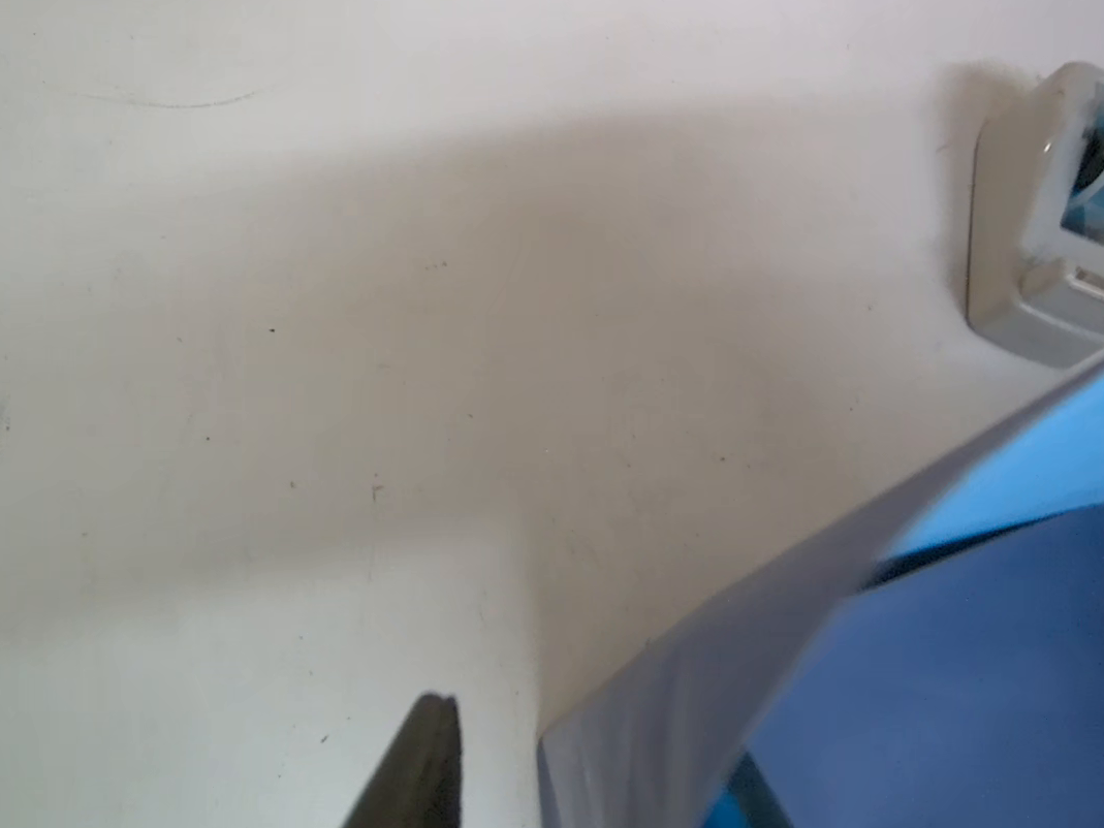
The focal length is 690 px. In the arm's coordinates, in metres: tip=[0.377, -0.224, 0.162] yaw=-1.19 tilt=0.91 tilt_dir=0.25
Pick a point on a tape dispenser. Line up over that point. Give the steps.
Tape dispenser: pixel (1071, 161)
Spot straight below the gripper: (486, 705)
Offset right in the image ≈ 0.233 m
Offset up in the image ≈ 0.192 m
Image right, in the arm's axes = (cos(yaw), sin(yaw)) = (cos(-1.19), sin(-1.19)) = (0.372, -0.928)
Image up, in the arm's axes = (-sin(yaw), cos(yaw)) = (0.928, 0.372)
Move = offset right × image right + offset up × image up = 0.233 × (0.372, -0.928) + 0.192 × (0.928, 0.372) = (0.265, -0.145) m
Target = tip + move = (0.377, -0.224) + (0.265, -0.145) = (0.642, -0.369) m
Distance to move = √(0.265² + (-0.145)²) = 0.302 m
Lined up before the move (within 0.02 m)? 0.302 ≥ 0.02, so no
